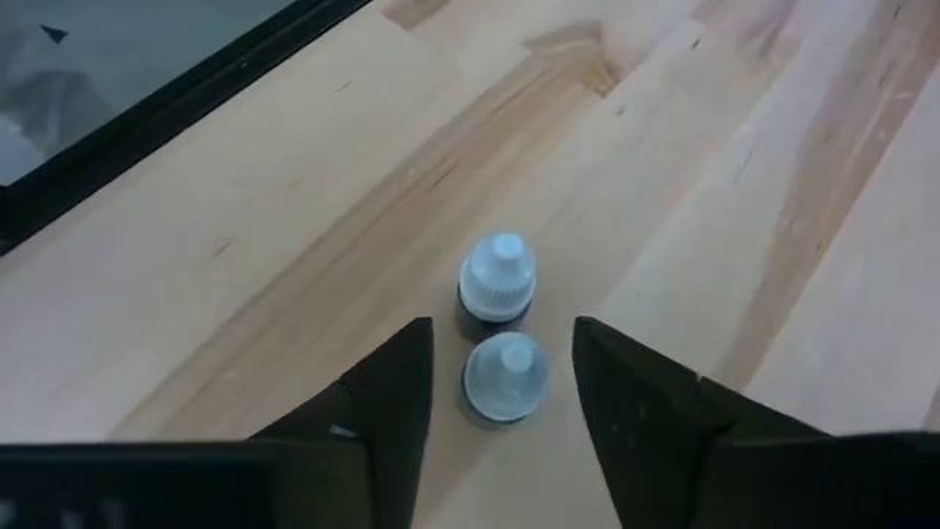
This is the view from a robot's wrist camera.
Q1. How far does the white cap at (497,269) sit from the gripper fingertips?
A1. 1.9cm

